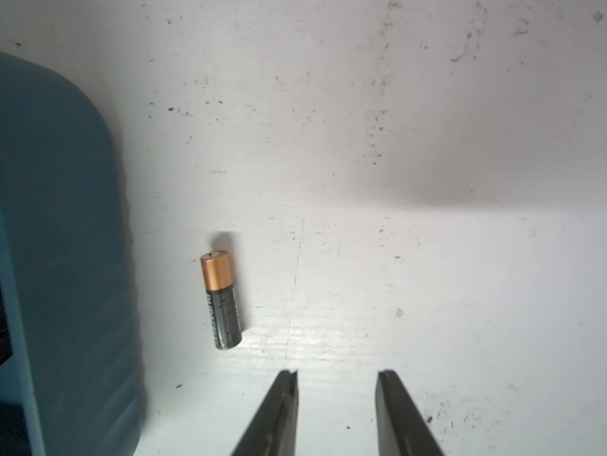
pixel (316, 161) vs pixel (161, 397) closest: pixel (316, 161)
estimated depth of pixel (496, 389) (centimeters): 15
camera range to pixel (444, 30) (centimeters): 12
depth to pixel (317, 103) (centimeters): 14
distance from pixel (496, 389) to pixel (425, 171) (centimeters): 12
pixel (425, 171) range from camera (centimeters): 14
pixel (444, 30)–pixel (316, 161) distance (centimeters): 8
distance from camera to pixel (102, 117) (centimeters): 15
